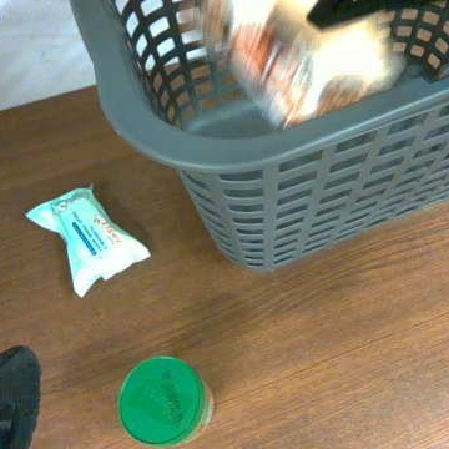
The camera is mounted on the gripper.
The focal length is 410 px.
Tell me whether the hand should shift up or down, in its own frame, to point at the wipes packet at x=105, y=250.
down
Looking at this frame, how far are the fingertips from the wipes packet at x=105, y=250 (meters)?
0.385
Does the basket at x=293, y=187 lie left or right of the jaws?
right
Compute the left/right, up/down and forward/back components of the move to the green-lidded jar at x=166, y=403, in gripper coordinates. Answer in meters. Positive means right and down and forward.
[-0.075, 0.192, 0.151]
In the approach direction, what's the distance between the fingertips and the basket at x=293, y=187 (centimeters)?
16.5
